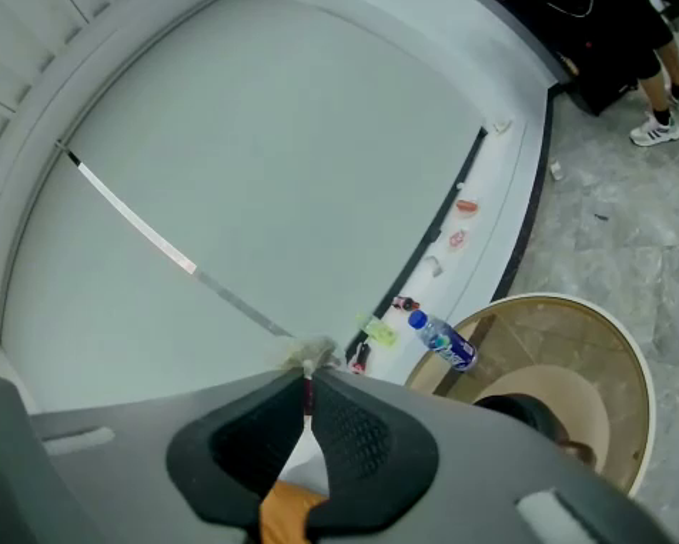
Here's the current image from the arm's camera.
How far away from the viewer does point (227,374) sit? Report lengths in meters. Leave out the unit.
0.860
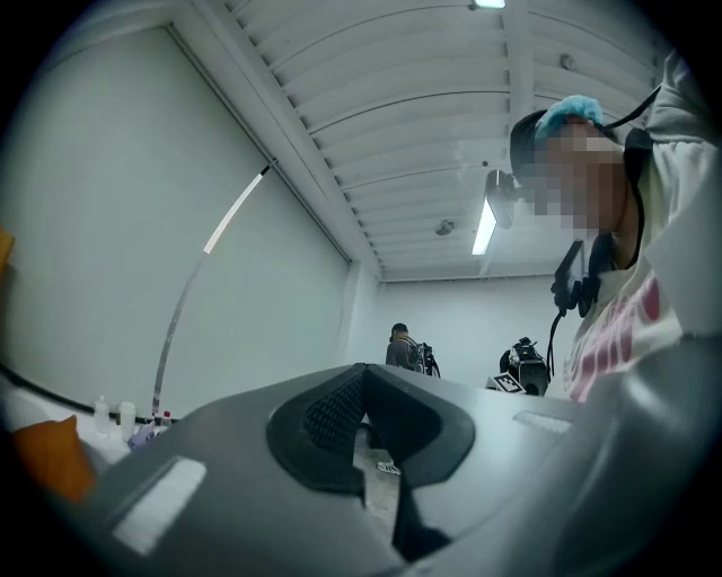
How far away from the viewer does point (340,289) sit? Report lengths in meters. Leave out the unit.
2.419
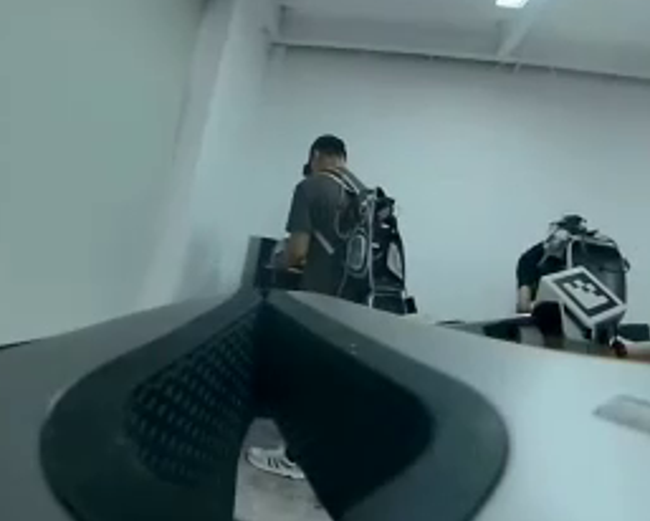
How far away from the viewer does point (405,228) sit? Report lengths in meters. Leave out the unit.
3.023
